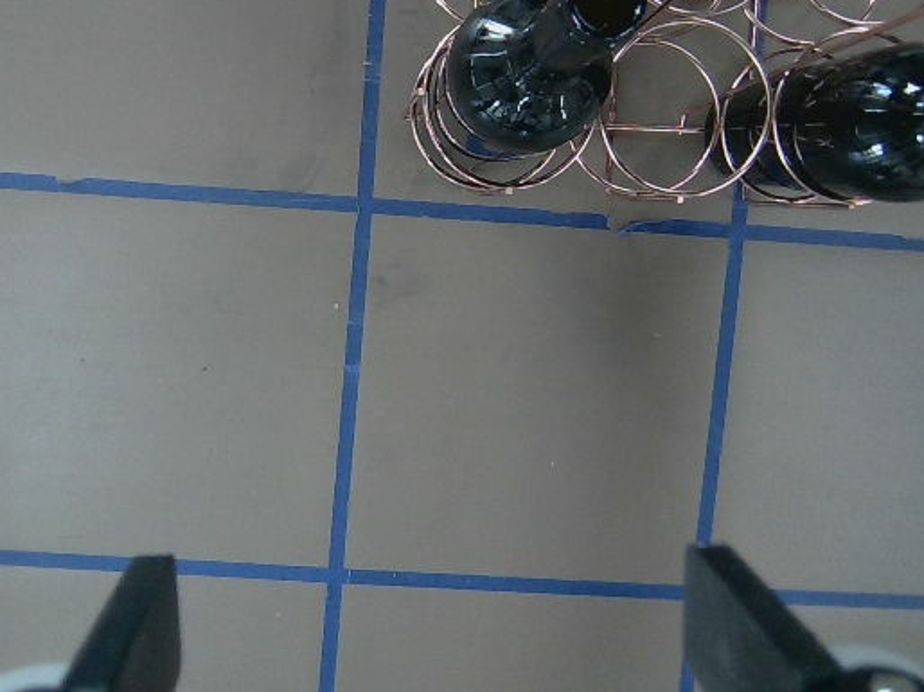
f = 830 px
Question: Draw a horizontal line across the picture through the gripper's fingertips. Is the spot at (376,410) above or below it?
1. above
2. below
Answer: 1

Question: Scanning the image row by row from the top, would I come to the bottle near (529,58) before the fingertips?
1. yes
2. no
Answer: 1

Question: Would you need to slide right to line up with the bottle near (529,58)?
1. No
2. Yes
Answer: 2

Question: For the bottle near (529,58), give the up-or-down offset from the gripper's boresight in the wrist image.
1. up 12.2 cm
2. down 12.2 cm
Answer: 1

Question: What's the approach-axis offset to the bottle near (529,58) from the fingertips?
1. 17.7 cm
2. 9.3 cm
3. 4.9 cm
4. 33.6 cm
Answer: 1

